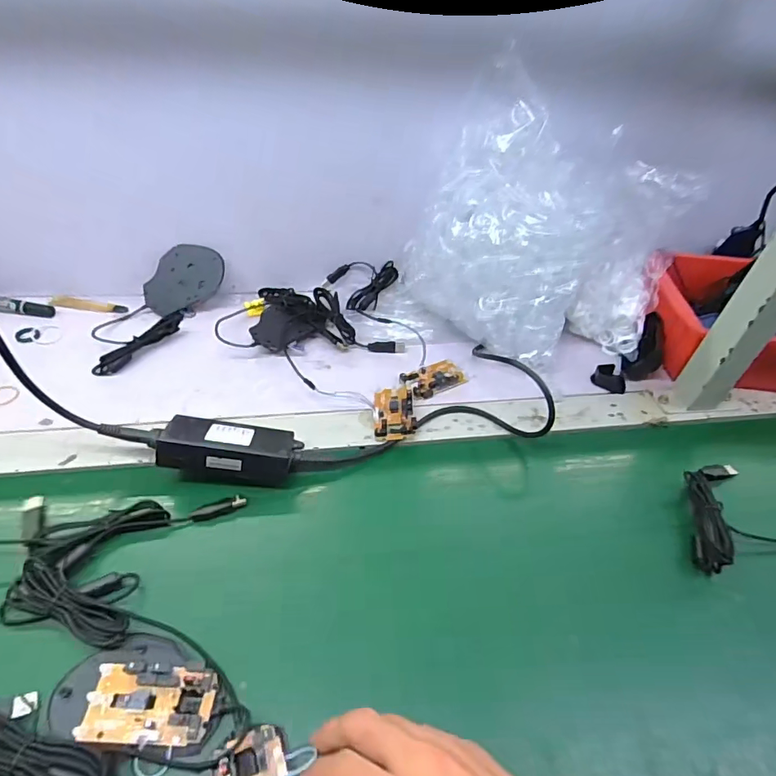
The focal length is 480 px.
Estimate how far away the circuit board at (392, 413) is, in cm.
52.8
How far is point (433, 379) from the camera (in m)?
0.570
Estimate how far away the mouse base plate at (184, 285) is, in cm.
63.3
